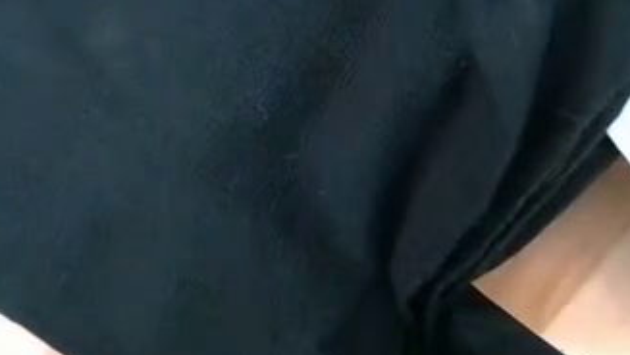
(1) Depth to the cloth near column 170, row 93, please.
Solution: 12.1cm
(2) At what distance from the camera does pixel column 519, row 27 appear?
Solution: 11.0cm
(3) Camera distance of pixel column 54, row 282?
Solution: 12.4cm
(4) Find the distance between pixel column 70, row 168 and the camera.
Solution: 12.4cm
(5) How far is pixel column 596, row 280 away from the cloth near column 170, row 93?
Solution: 8.7cm
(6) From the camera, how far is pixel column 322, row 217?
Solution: 11.8cm
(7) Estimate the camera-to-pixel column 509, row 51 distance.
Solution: 11.0cm
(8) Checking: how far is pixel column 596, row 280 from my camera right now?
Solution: 11.0cm
